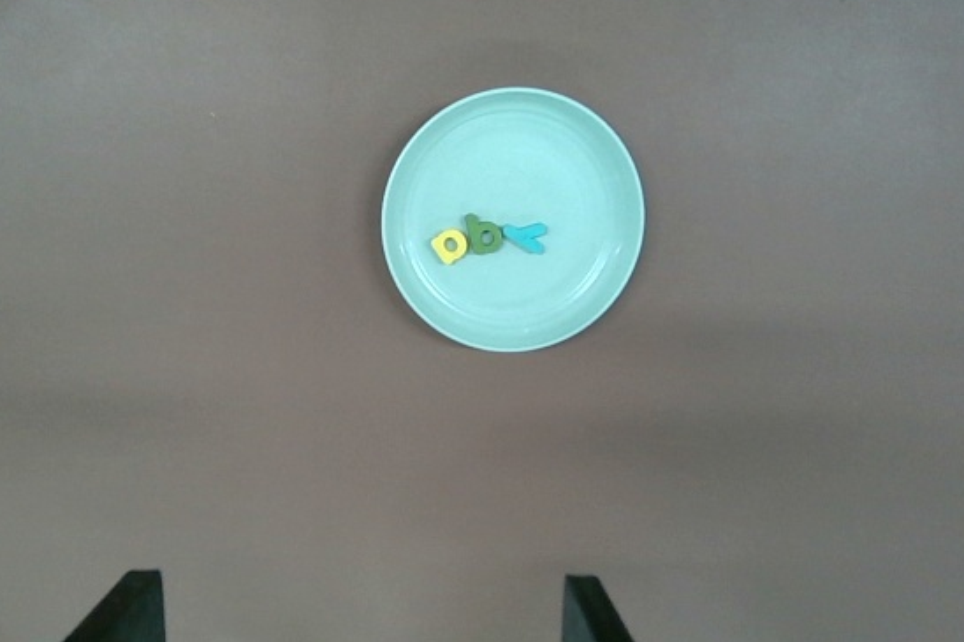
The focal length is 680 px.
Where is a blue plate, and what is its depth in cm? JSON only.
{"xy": [518, 159], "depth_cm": 52.2}
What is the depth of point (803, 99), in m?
0.510
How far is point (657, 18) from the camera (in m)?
0.499
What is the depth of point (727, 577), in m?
0.621
